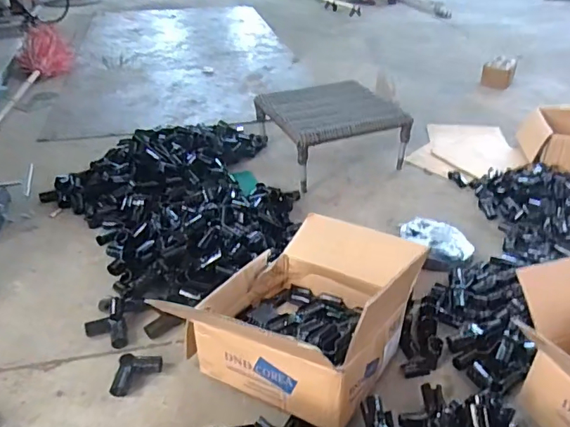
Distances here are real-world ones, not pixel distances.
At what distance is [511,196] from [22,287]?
4.622 ft

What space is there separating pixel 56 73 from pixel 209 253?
74.74 inches

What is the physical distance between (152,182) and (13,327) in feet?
1.91

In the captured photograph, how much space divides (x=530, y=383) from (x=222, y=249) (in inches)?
27.65

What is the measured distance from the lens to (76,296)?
1253 mm

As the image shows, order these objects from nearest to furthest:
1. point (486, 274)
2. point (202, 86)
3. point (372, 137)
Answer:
1. point (486, 274)
2. point (372, 137)
3. point (202, 86)

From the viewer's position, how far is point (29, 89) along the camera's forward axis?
7.673 ft

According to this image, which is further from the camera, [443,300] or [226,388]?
[443,300]

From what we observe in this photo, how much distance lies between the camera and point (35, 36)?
2.55m

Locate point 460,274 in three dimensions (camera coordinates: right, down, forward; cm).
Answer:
(44.4, 15.6, 120.7)

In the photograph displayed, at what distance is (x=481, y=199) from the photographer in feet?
5.09

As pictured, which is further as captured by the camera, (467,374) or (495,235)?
(495,235)

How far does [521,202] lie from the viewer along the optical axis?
1466 mm

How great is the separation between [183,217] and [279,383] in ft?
1.94

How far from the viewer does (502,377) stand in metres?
0.95

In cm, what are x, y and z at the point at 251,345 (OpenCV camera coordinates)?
(-5.6, 22.5, 83.6)

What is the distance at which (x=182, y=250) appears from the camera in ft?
3.82

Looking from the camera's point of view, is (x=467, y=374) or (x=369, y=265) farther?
(x=369, y=265)

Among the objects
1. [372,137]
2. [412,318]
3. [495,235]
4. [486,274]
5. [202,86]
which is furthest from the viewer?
[202,86]

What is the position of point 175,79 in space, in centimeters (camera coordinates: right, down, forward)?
(-56.4, -69.6, 255.4)

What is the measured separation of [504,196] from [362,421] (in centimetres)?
97.9

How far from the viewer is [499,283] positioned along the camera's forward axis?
116.9 cm

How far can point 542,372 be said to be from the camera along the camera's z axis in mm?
832
